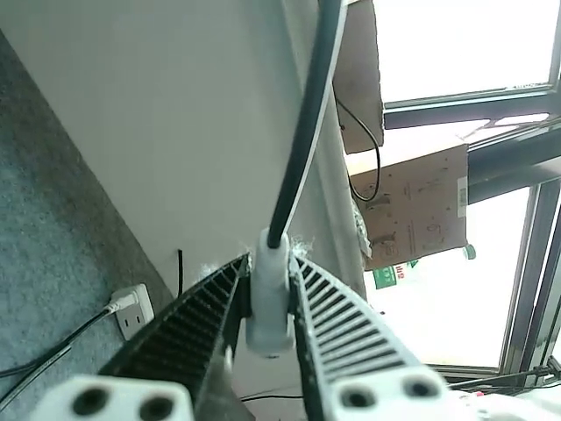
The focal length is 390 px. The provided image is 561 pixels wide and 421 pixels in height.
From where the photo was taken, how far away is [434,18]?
69.2 centimetres

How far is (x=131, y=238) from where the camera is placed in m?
0.491

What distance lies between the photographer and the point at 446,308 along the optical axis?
3.833 feet

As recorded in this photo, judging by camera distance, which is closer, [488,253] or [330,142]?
[330,142]

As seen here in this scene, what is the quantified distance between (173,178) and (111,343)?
0.182 meters

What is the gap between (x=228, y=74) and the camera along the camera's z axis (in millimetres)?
395

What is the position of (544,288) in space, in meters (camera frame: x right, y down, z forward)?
(0.685, 0.198, 1.028)

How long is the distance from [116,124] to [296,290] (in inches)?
13.93

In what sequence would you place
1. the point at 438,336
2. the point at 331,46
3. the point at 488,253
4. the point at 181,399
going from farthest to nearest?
the point at 438,336
the point at 488,253
the point at 331,46
the point at 181,399

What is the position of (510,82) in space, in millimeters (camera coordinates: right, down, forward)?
(442, -247, 762)

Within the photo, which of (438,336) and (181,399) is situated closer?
(181,399)

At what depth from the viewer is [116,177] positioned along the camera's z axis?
0.434 metres

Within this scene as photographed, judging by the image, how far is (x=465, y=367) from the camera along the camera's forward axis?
4.485 feet

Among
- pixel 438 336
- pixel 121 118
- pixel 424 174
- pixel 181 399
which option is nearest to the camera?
pixel 181 399

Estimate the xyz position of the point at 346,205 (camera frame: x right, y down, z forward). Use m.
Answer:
(0.077, -0.007, 0.458)

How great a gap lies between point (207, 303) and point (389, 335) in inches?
1.86

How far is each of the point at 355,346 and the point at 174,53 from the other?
35.7 cm

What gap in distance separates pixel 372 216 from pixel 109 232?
34.7cm

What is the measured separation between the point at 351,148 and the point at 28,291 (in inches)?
13.57

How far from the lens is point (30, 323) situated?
0.285m

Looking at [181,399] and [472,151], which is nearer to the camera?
[181,399]

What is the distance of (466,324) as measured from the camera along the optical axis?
4.023 ft

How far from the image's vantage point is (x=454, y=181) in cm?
56.3
